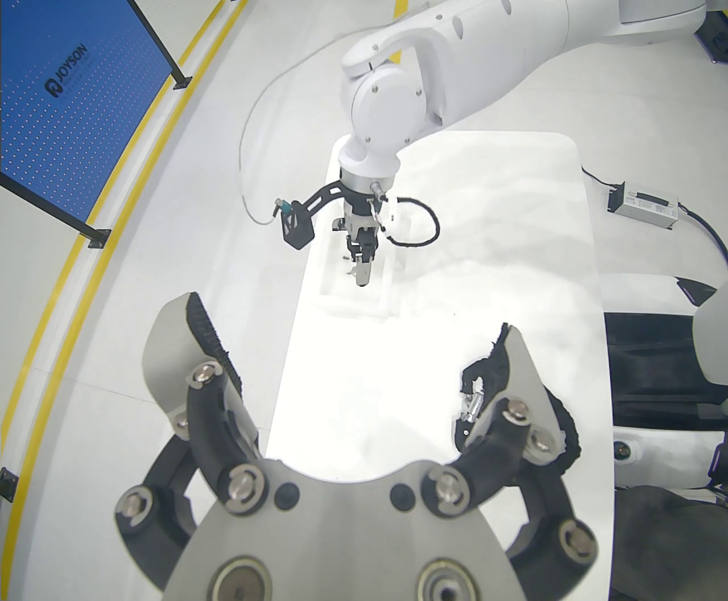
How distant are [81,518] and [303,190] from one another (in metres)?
1.924

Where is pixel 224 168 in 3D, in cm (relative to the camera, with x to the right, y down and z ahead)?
(-78.2, -86.8, 169.4)

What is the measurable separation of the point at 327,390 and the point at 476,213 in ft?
1.620

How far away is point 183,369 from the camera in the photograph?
0.087 m

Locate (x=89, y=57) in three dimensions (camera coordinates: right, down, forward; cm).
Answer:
(-156.8, -149.8, 143.3)

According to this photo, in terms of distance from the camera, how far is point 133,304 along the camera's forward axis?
1.462 metres

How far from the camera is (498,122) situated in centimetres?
147.5

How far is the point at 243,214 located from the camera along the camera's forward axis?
5.008ft

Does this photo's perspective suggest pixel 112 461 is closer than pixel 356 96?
No

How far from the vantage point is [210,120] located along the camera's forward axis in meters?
1.901

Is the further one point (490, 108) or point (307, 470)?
point (490, 108)

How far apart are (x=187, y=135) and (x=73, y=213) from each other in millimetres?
914

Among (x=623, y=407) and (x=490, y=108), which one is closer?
(x=623, y=407)

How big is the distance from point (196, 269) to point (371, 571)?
1653 millimetres

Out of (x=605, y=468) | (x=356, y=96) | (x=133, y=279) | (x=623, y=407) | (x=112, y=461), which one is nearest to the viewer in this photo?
(x=356, y=96)

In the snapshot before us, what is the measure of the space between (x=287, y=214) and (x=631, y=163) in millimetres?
1834

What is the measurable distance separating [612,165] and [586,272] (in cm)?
131.1

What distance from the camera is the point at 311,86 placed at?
1813mm

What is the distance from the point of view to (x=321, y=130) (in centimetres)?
164.3

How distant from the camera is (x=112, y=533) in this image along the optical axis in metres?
1.059

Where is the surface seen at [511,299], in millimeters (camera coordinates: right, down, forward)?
(319, -12, 524)

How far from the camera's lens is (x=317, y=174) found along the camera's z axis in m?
1.524

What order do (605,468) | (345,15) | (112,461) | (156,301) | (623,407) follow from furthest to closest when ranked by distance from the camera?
(345,15)
(156,301)
(112,461)
(623,407)
(605,468)
